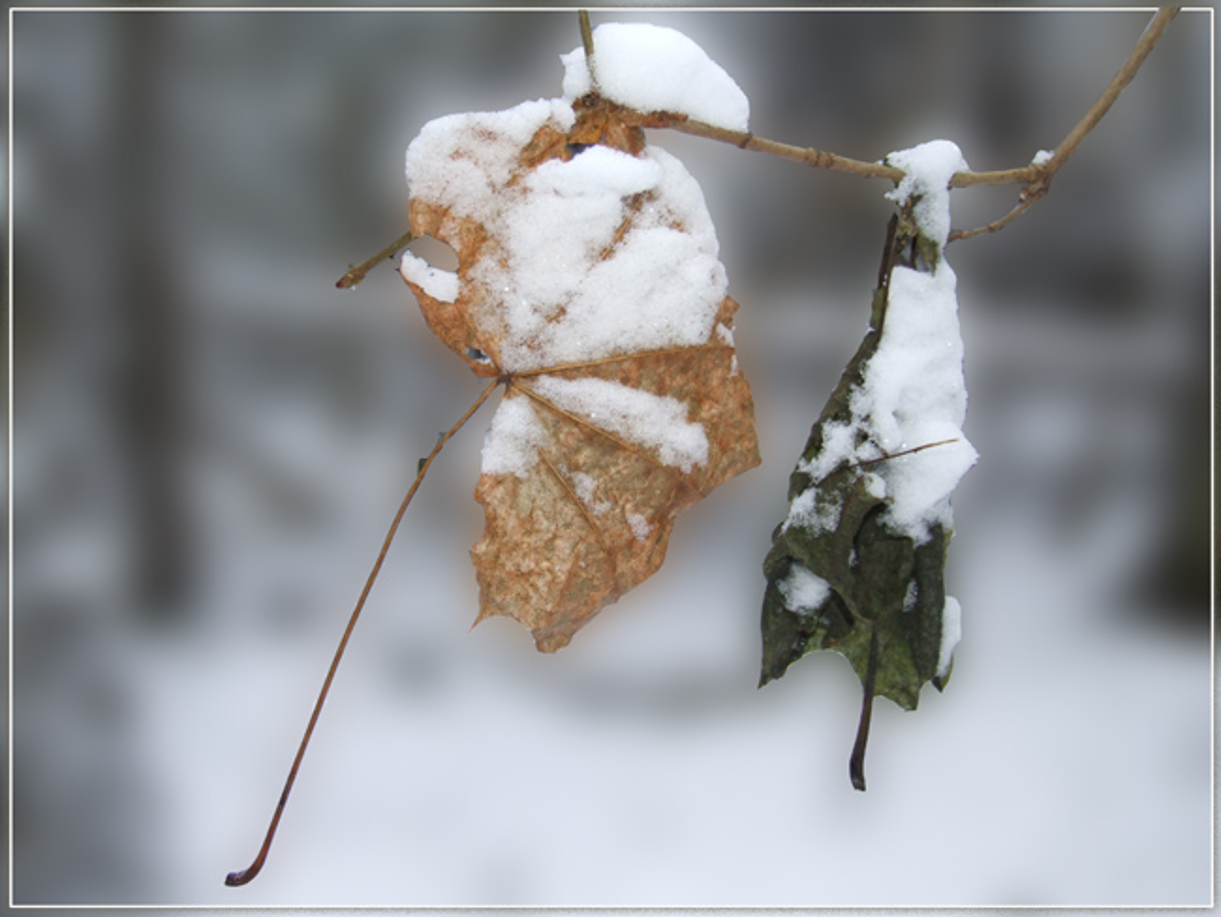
Please, the length of the snow covered leaf at (880, 474)?
=> I'd guess 11.2 centimetres.
Let me know the length of the snow cap on leaf at (656, 76).
=> Maybe 3.2 centimetres.
